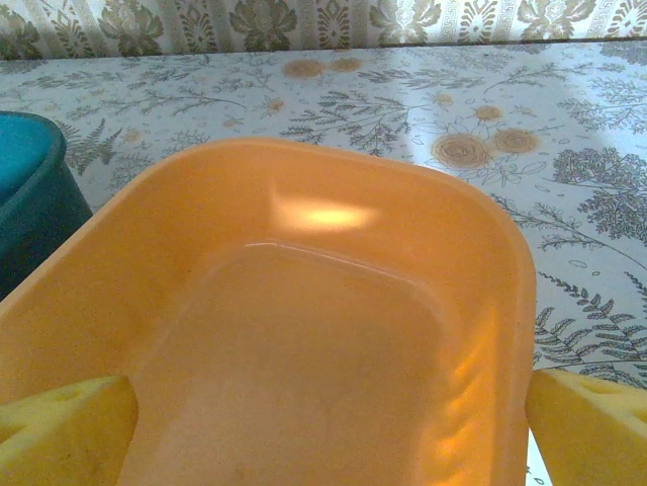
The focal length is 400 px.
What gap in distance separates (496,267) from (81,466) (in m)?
0.140

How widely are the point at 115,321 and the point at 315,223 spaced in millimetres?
103

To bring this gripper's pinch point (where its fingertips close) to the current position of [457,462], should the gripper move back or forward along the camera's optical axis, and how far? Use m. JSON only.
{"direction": "forward", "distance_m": 0.045}

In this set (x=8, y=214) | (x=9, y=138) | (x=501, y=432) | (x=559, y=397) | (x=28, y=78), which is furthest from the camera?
(x=28, y=78)

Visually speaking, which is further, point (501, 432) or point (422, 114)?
point (422, 114)

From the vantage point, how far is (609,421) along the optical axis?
0.068 meters

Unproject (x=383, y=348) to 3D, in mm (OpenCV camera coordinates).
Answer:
(26, 48, 178)

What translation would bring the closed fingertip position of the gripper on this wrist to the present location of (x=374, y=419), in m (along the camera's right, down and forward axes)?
(0.018, 0.035, 0.065)

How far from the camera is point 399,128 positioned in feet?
0.977

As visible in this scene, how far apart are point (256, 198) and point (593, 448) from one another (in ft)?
0.546

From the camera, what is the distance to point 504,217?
0.148m

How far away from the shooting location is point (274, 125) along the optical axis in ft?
1.019

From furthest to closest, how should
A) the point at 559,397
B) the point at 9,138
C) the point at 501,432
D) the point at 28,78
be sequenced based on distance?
the point at 28,78 → the point at 9,138 → the point at 501,432 → the point at 559,397

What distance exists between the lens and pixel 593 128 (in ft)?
0.930

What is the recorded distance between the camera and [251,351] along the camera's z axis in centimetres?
18.0

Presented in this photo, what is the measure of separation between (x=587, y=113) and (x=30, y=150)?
1.254 feet

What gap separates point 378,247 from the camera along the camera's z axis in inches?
7.95

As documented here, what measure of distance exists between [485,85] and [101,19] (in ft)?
1.275

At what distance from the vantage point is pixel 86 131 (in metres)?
0.323

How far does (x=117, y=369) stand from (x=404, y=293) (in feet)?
0.448

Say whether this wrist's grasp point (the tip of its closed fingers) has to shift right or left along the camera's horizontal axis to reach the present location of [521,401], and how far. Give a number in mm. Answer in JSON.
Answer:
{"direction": "right", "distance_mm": 52}

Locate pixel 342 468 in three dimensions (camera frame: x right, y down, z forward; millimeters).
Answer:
(6, 85, 147)

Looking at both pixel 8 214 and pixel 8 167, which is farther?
pixel 8 167

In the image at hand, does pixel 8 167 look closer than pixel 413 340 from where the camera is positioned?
No

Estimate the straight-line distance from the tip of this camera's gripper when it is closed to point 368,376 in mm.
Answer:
82

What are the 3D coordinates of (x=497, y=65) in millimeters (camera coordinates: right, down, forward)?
(155, -160, 353)

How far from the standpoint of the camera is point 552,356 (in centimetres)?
17.4
